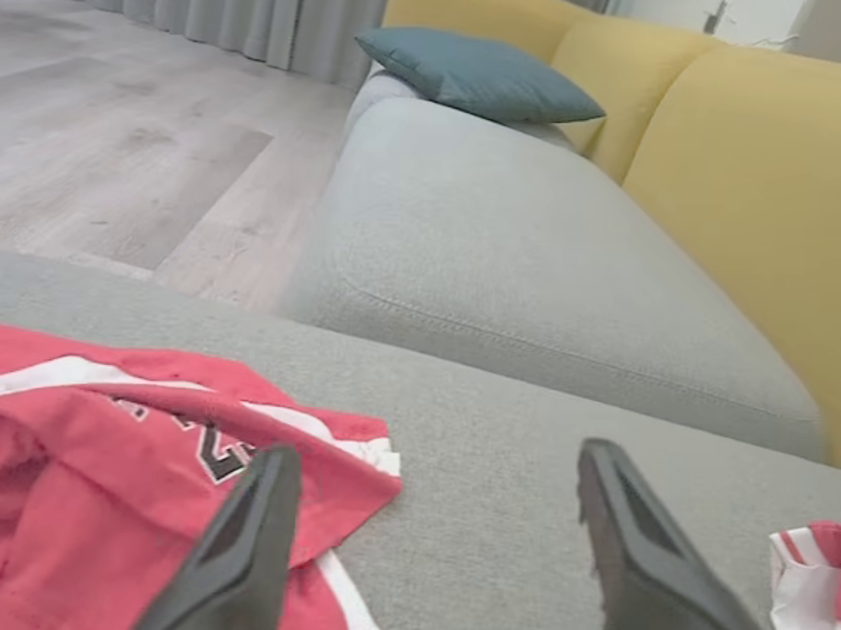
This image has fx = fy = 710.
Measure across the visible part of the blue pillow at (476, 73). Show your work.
Actual span ≈ 63.0 cm
Edge pixels: (358, 34), (600, 115)
Span in pixels = sqrt((600 - 358)^2 + (115 - 34)^2) = 255 px
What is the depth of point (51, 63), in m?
2.201
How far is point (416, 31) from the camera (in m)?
1.753
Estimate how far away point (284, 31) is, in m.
3.315
